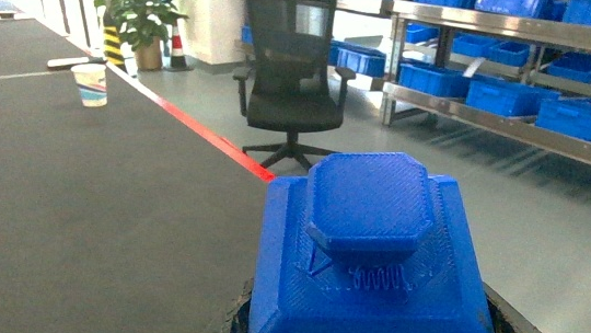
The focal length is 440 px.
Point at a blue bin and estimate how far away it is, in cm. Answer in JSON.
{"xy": [370, 331], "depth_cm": 7.3}
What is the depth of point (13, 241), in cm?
55.8
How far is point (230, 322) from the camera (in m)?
0.078
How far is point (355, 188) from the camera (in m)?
0.076
